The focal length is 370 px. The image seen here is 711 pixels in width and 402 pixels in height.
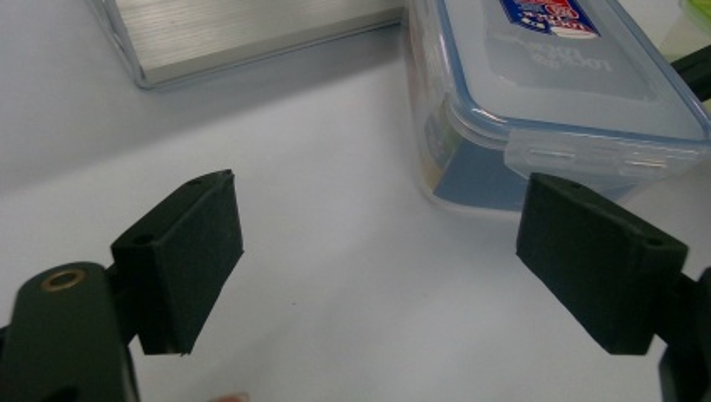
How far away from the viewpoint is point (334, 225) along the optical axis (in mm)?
181

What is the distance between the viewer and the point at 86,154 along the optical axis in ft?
0.598

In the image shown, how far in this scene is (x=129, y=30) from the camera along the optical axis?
221 mm

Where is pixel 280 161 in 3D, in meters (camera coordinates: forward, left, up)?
(0.199, 0.041, 0.022)

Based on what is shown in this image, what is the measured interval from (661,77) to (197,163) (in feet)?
0.774

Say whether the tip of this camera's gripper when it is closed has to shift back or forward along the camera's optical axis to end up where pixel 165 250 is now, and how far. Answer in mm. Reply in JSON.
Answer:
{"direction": "back", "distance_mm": 38}

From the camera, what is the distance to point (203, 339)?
143 millimetres

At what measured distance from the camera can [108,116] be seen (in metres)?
0.198

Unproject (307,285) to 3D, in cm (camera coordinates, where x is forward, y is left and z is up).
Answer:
(16.2, 2.1, -3.7)

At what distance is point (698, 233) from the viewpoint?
0.216 m

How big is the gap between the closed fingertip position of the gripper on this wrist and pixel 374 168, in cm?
9.9

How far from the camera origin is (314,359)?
14.5cm

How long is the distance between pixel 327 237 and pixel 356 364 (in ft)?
0.194

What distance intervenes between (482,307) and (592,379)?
5.4 cm

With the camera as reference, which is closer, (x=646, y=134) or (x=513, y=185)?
(x=646, y=134)

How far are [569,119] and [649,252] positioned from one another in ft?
0.316

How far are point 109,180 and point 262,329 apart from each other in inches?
4.20

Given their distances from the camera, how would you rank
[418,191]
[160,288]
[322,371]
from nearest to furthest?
[160,288]
[322,371]
[418,191]

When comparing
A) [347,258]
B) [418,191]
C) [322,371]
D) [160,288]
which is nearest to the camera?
[160,288]

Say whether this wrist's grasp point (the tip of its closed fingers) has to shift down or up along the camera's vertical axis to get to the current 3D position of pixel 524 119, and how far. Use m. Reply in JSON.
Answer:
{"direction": "up", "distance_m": 0.028}

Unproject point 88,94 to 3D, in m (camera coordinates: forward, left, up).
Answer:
(0.205, 0.152, 0.061)

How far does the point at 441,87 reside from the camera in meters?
0.161

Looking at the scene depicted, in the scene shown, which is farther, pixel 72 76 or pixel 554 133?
pixel 72 76

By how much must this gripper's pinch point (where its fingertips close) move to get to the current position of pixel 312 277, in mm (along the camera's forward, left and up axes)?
(57, 24, -39)

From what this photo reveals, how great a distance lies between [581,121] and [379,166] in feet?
0.326

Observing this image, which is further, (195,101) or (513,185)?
(195,101)

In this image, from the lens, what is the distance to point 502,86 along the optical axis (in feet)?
0.511
